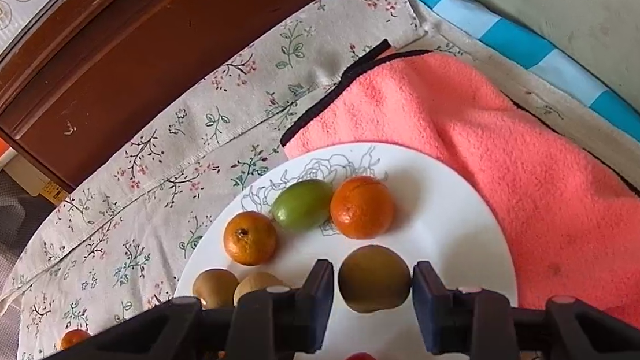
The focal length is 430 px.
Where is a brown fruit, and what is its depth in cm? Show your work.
Location: (374, 279)
Edges: (368, 245), (380, 310)
Span in pixels = √((380 - 368)² + (310 - 245)²) = 66 px
Actual span ≈ 2.2 cm
Depth = focal length · actual span / span in pixels = 430 · 2.2 / 66 = 14.3 cm
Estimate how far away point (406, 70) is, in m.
0.255
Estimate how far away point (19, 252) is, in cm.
47.4
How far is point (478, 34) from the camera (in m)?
0.314
